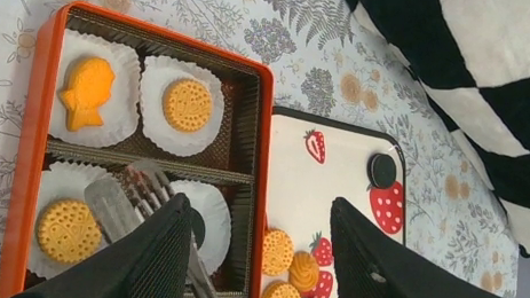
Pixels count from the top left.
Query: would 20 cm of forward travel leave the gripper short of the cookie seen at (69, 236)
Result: nope
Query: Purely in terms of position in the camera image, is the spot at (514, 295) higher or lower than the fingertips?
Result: lower
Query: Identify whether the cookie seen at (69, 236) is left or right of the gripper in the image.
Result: left
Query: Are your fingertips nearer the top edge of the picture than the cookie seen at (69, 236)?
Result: yep
